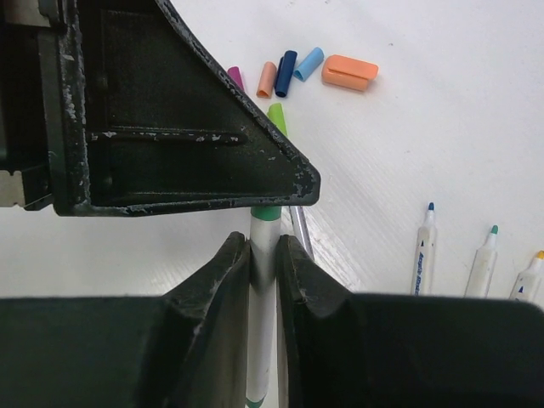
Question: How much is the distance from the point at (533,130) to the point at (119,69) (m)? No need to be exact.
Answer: Around 0.30 metres, point to point.

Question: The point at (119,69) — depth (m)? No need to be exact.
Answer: Maybe 0.10 metres.

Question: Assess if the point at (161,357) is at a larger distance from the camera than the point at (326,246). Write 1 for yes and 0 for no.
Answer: 0

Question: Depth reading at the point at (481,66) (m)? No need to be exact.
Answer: 0.28 metres from the camera.

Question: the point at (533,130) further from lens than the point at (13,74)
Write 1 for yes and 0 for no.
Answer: 1

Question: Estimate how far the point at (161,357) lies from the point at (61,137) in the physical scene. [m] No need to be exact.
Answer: It comes to 0.08 metres.

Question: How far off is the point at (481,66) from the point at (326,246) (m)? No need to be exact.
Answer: I get 0.21 metres.

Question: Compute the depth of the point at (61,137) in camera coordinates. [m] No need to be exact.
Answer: The camera is 0.09 metres from the point at (61,137).

